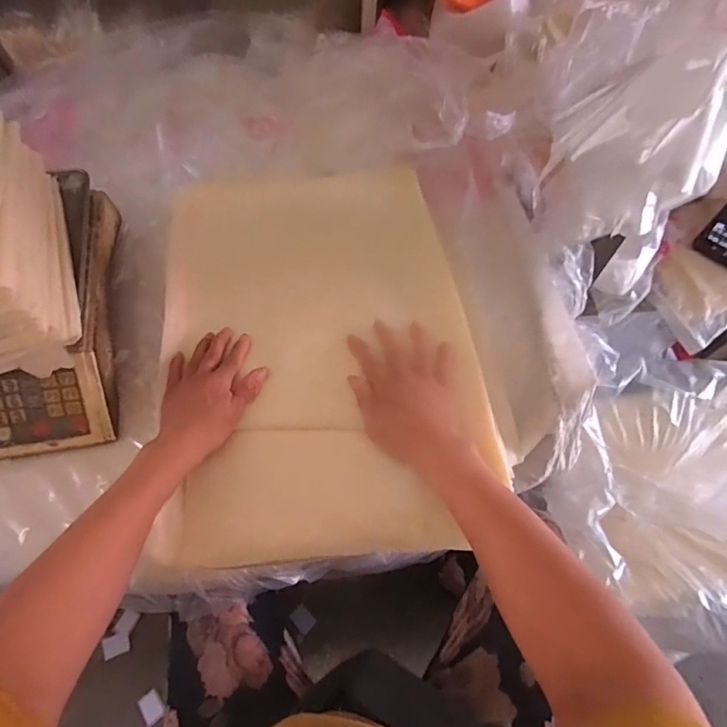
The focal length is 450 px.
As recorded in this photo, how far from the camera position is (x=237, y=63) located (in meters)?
0.79

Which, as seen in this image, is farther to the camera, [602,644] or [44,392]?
[44,392]

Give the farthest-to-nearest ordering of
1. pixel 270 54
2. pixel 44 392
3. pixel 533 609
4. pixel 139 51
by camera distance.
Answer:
pixel 139 51 → pixel 270 54 → pixel 44 392 → pixel 533 609

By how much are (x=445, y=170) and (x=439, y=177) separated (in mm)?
14

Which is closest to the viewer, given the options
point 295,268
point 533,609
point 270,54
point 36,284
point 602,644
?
point 602,644

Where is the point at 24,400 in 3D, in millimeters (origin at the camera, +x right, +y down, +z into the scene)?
(-343, 37, 430)

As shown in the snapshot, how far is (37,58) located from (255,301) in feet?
2.15

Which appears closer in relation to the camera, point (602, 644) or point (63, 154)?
point (602, 644)

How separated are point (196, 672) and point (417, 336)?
42.8 centimetres

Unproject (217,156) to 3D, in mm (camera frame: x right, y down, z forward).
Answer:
(-219, -304, 661)

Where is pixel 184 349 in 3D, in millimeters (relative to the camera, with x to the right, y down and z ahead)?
(-205, -16, 499)

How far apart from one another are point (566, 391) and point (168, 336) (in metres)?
0.43

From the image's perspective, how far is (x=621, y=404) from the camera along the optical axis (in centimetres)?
73.6

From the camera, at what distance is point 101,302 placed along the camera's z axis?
481 mm

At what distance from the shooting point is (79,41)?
76.3cm

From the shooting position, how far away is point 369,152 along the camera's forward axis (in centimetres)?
61.8

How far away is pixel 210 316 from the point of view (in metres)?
0.52

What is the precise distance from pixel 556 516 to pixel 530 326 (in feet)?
0.89

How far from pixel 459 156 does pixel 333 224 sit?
7.95 inches

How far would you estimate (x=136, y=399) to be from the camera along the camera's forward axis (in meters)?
0.48

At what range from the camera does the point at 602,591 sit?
0.29 metres

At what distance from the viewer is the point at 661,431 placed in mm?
719

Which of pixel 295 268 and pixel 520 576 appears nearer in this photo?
pixel 520 576
